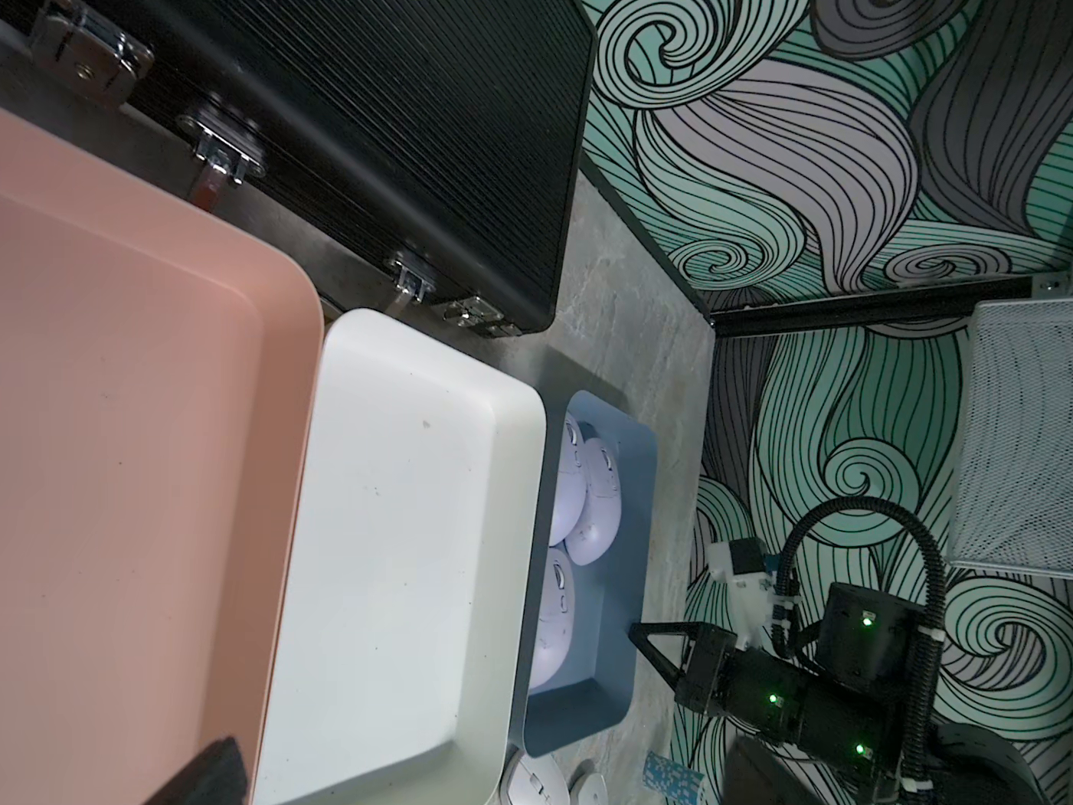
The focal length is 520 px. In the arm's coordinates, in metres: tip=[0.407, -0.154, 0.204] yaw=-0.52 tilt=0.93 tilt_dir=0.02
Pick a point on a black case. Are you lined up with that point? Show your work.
Black case: pixel (410, 101)
Spot straight below the gripper: (145, 579)
Gap right in the picture ≈ 0.092 m
Gap up in the picture ≈ 0.201 m
Picture right, in the arm's axes = (cos(yaw), sin(yaw)) = (cos(-0.52), sin(-0.52)) = (0.868, -0.497)
Picture up, in the arm's axes = (-sin(yaw), cos(yaw)) = (0.497, 0.868)
Move = gap right × picture right + gap up × picture up = 0.092 × (0.868, -0.497) + 0.201 × (0.497, 0.868) = (0.180, 0.129) m
Target = tip + move = (0.407, -0.154) + (0.180, 0.129) = (0.587, -0.025) m
Length of the move = √(0.180² + 0.129²) = 0.221 m
Lined up (within 0.02 m)? 0.221 ≥ 0.02, so no
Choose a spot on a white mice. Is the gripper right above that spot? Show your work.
White mice: pixel (533, 787)
Spot straight below the gripper: (145, 579)
Gap right in the picture ≈ 0.272 m
Gap up in the picture ≈ -0.216 m
Picture right, in the arm's axes = (cos(yaw), sin(yaw)) = (cos(-0.52), sin(-0.52)) = (0.868, -0.497)
Picture up, in the arm's axes = (-sin(yaw), cos(yaw)) = (0.497, 0.868)
Move = gap right × picture right + gap up × picture up = 0.272 × (0.868, -0.497) + (-0.216) × (0.497, 0.868) = (0.129, -0.323) m
Target = tip + move = (0.407, -0.154) + (0.129, -0.323) = (0.536, -0.477) m
Length of the move = √(0.129² + (-0.323)²) = 0.348 m
Lined up (within 0.02 m)? 0.348 ≥ 0.02, so no
